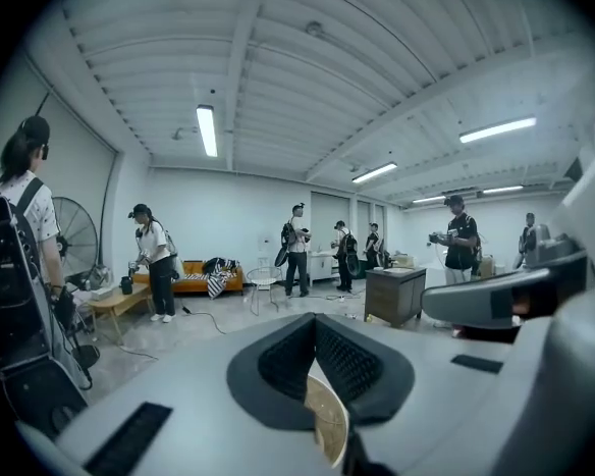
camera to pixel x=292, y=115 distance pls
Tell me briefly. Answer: I'd estimate 1.83 meters.
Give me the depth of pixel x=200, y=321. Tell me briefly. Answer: Estimated at 1.74 meters.
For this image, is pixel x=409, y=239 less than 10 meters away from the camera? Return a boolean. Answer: true
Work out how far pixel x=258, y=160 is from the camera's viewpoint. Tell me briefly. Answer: I'd estimate 3.13 meters.
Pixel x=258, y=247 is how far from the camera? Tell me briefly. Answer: I'd say 3.51 meters.
